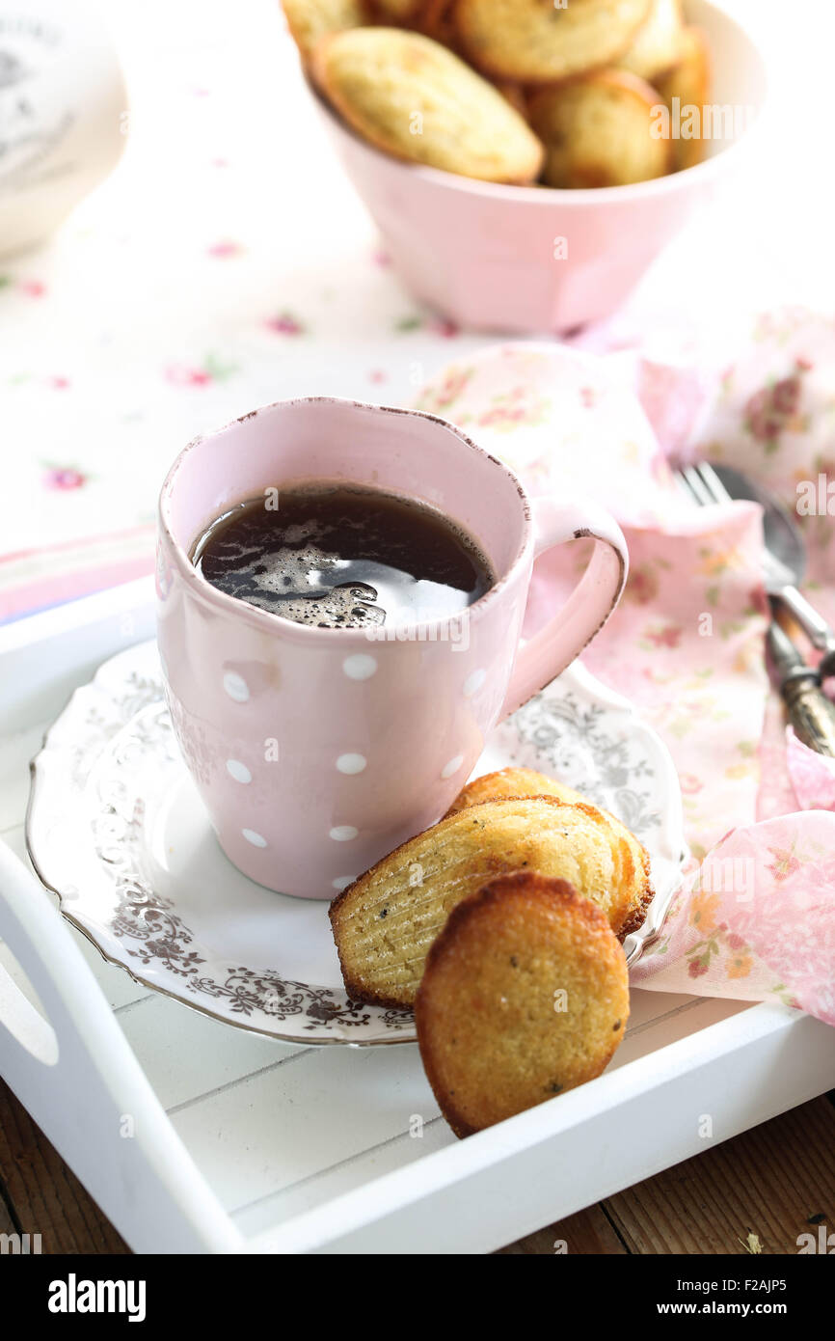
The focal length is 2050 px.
how long is the white saucer
Measure in centimetres.

16.0 centimeters

Can you estimate how wide the pink polka dot mug actually is (centimetres)?

9.0 centimeters

Report the longest visible dimension of the madeleine cookie @ (459, 869). Measure in centimetres.

7.0 centimeters

What is the direct line distance between the mug handle @ (580, 600) and the pink polka dot mug @ (358, 691) (centimetres)?

8.3 centimeters

